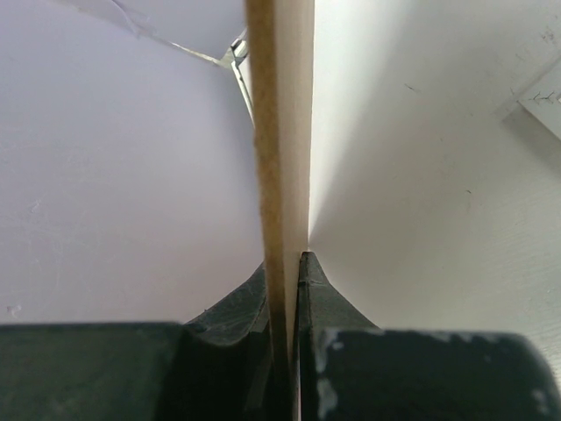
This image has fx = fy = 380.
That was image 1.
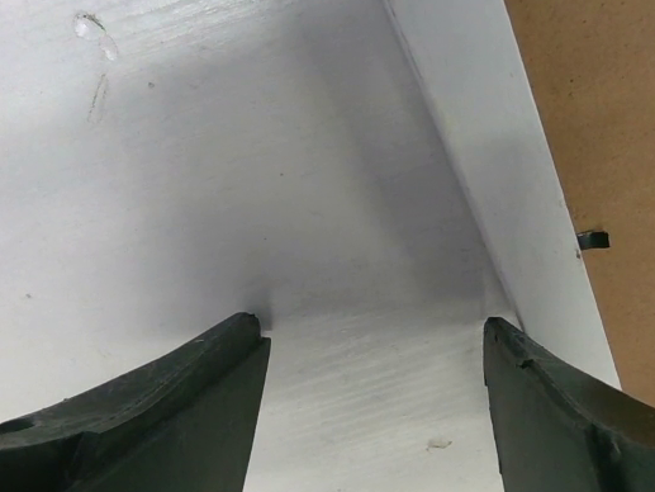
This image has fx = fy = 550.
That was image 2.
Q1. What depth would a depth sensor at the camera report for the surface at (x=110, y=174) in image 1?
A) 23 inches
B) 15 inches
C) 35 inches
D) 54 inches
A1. B)

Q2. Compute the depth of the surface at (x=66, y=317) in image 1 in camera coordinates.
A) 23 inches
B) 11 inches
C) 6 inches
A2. B)

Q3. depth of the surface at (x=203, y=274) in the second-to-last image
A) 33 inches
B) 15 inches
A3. B)

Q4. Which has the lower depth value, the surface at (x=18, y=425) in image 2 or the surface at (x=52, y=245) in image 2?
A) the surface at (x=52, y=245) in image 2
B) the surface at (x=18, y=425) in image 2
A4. B)

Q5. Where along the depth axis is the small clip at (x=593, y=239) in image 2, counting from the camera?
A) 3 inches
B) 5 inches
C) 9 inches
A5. B)

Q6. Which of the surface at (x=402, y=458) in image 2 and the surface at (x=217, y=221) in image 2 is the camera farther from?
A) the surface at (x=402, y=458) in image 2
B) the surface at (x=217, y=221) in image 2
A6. A)

